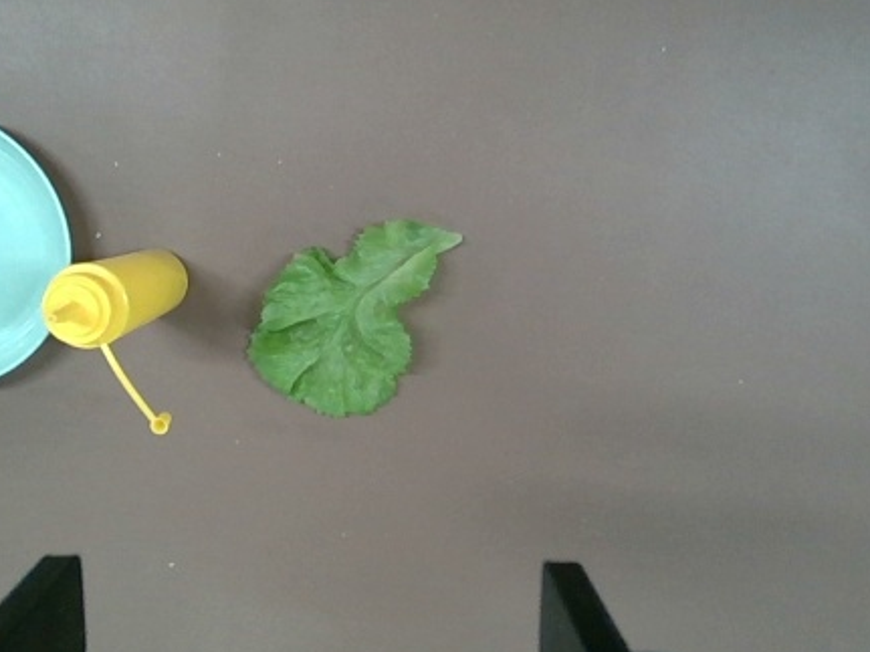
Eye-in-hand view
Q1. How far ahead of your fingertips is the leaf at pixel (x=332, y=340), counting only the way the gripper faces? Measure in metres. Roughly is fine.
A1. 0.40

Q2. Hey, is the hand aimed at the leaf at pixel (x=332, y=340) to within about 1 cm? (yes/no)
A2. No

